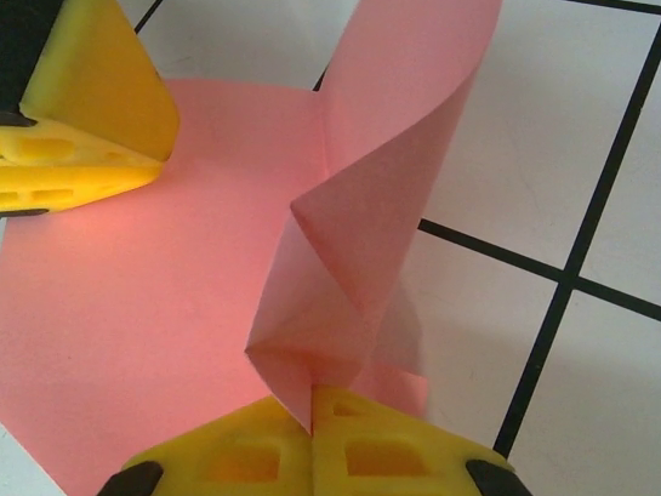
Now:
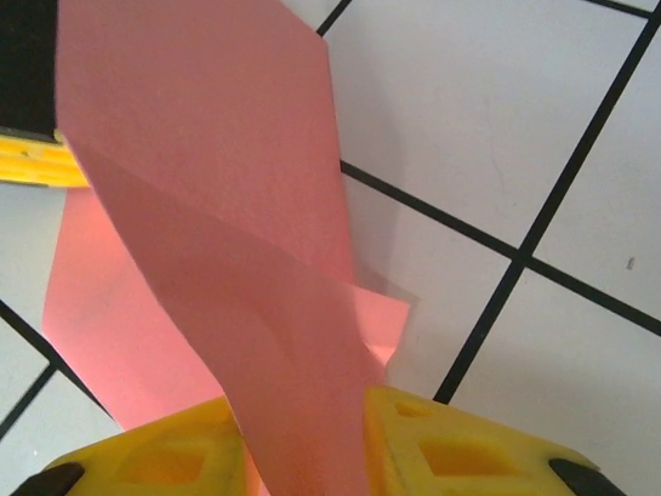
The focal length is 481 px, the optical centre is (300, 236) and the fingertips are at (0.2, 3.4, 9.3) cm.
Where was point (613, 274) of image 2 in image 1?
out of view
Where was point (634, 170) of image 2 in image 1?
out of view
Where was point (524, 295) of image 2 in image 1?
[577, 318]
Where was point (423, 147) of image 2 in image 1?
[449, 175]
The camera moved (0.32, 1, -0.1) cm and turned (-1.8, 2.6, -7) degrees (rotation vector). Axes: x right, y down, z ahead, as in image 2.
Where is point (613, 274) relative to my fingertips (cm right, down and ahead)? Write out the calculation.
Same point in image 1: out of view, so can't triangulate
Depth by eye ≈ 13.0 cm
Right of the camera = (x - centre x) · depth / focal length = (613 - 300) · 13.0 / 481 = 8.5 cm
Down from the camera = (y - centre y) · depth / focal length = (274 - 236) · 13.0 / 481 = 1.0 cm
Offset = (right, down, depth) - fingertips = (8.5, 1.0, 13.0) - (0.2, 3.4, 9.3) = (8.3, -2.4, 3.7) cm
Between the fingers? no
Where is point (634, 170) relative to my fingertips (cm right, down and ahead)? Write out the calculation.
Same point in image 1: out of view, so can't triangulate
Depth by eye ≈ 14.0 cm
Right of the camera ≈ 9.9 cm
Down from the camera ≈ -2.0 cm
Offset = (right, down, depth) - fingertips = (9.9, -2.0, 14.0) - (0.2, 3.4, 9.3) = (9.7, -5.4, 4.7) cm
Between the fingers? no
